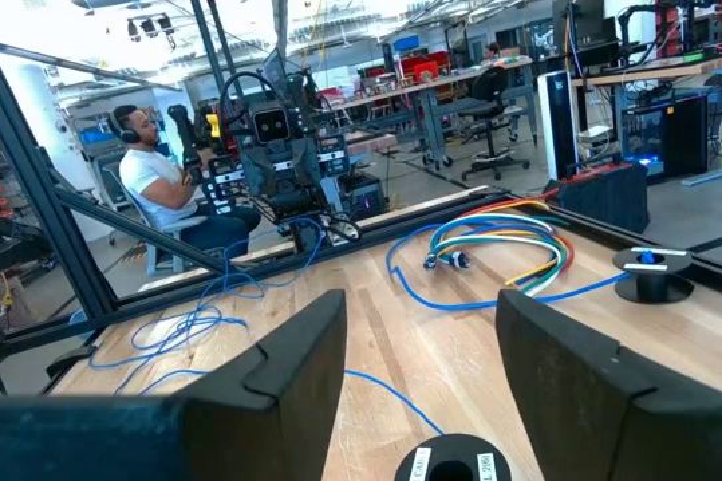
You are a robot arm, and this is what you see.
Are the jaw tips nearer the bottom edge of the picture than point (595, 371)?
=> no
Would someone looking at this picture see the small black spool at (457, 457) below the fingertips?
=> yes
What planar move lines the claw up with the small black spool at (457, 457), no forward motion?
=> 0.034m right, 0.159m down
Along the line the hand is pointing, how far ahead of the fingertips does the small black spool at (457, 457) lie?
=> 0.097m
